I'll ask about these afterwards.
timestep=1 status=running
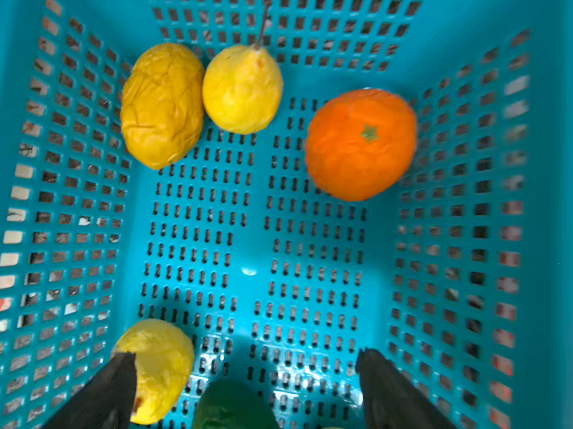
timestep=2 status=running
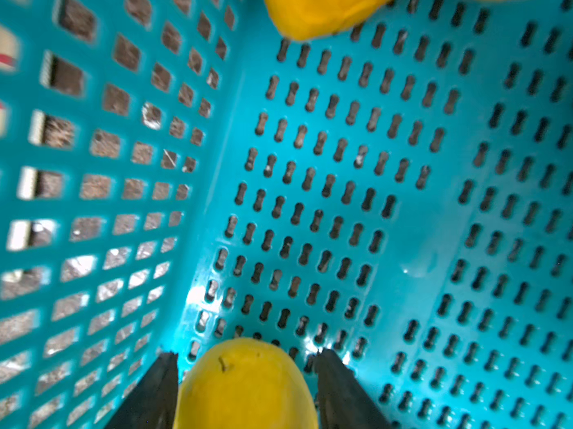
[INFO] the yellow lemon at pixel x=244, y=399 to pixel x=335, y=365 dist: 3 centimetres
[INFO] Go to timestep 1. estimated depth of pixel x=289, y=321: 21 centimetres
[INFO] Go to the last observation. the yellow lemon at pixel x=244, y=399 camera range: 8 centimetres
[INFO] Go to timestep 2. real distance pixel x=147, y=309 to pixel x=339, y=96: 12 centimetres
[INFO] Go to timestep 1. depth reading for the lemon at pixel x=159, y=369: 15 centimetres
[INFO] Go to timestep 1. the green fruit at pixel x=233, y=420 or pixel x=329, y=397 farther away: pixel x=329, y=397
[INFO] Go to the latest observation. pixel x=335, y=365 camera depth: 9 centimetres
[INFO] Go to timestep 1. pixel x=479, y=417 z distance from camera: 14 centimetres
